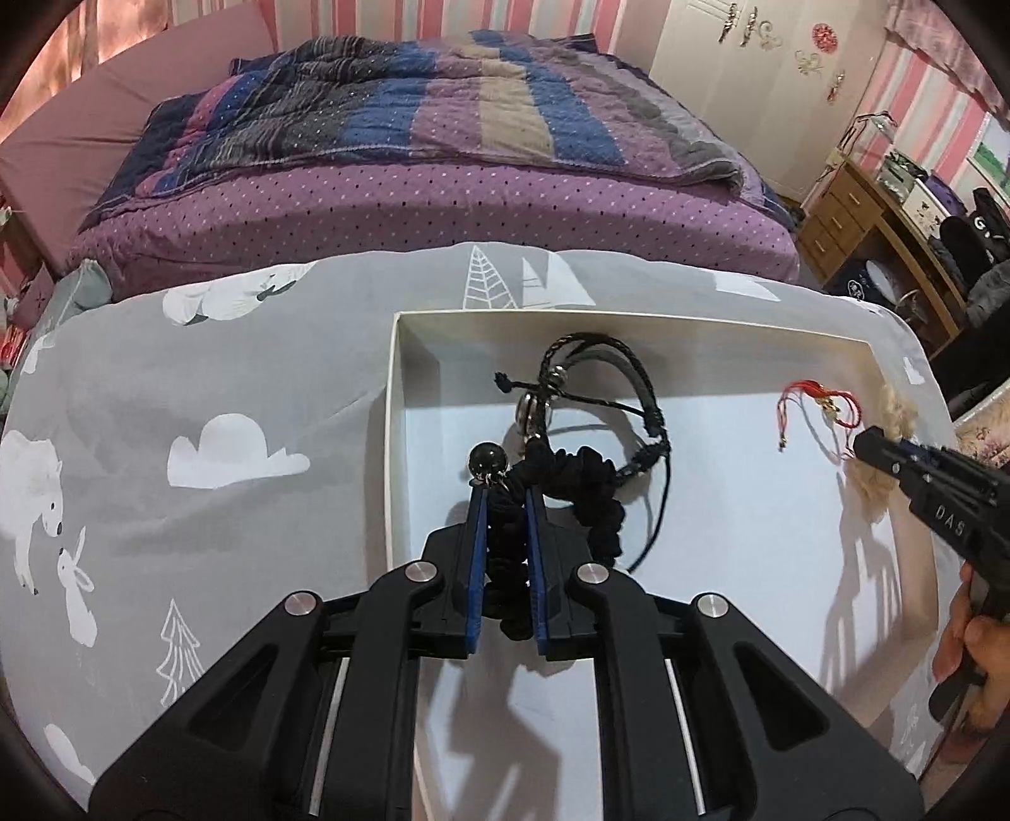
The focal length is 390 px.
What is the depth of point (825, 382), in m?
0.205
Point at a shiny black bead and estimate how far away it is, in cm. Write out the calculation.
Pixel: (489, 460)
Opposite edges: (468, 463), (506, 455)
Size in pixels = sqrt((506 - 468)^2 + (463 - 455)^2) = 39 px
Actual size: about 1.4 cm
Distance = focal length * actual size / size in pixels = 390 * 1.4 / 39 = 14.0 cm
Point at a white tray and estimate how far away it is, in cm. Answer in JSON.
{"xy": [769, 528], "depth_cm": 15.5}
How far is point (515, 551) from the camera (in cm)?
11.6
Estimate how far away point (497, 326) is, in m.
0.154
